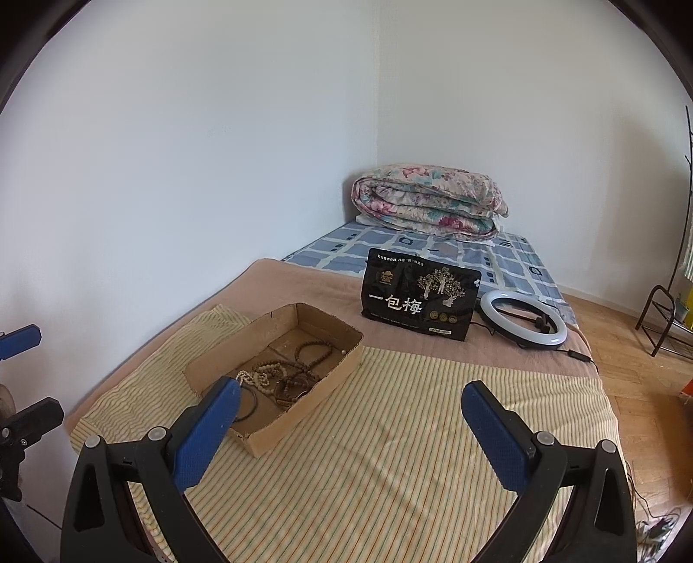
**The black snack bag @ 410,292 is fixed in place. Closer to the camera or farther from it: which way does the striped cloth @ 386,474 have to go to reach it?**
farther

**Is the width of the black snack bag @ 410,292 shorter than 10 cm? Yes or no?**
no

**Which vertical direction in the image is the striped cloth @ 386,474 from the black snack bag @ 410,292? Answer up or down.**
down

